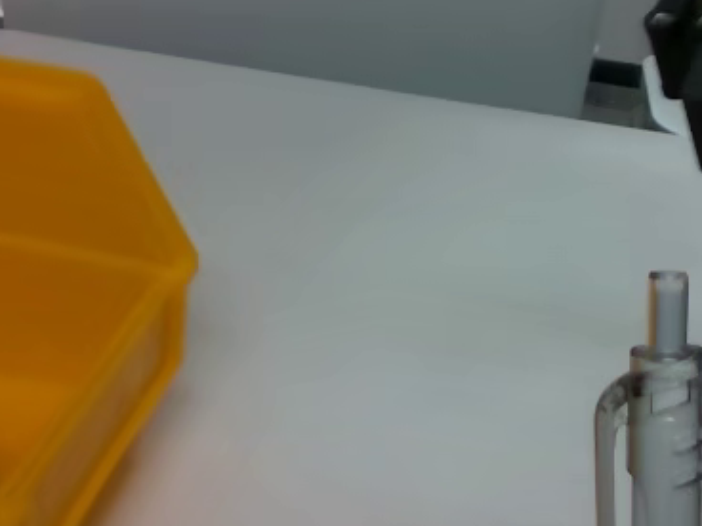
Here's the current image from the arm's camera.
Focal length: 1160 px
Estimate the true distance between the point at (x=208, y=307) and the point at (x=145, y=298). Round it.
around 11 centimeters
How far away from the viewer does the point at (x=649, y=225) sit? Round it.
around 56 centimeters
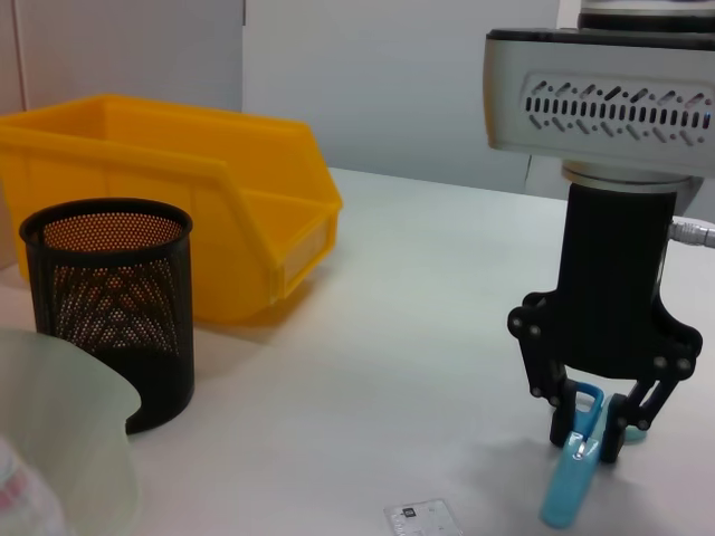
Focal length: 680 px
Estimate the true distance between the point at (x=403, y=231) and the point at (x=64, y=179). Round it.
around 33 centimeters
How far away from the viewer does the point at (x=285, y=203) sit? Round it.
around 54 centimeters
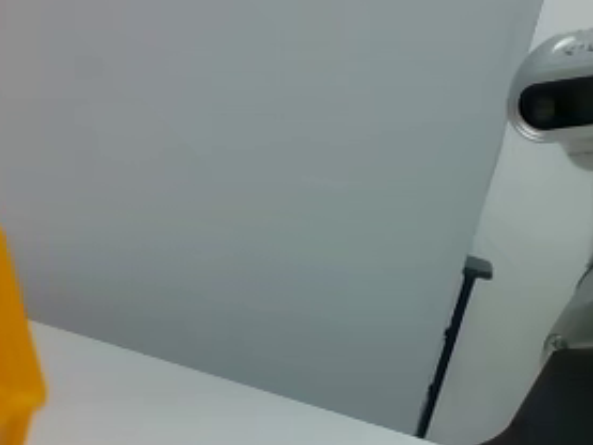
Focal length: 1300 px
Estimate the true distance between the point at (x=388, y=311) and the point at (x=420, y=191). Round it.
around 9 centimeters
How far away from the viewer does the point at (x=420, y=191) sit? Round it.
around 89 centimeters
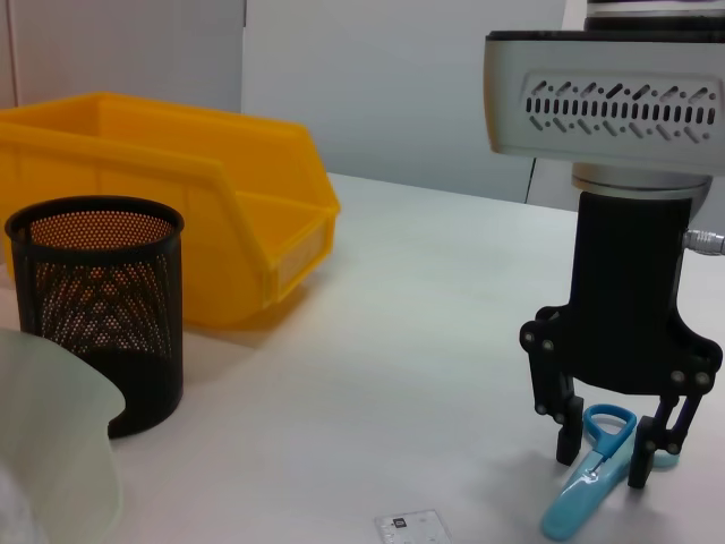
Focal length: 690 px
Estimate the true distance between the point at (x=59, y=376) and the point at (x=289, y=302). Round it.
around 23 centimeters
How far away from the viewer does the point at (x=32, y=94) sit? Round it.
around 53 centimeters
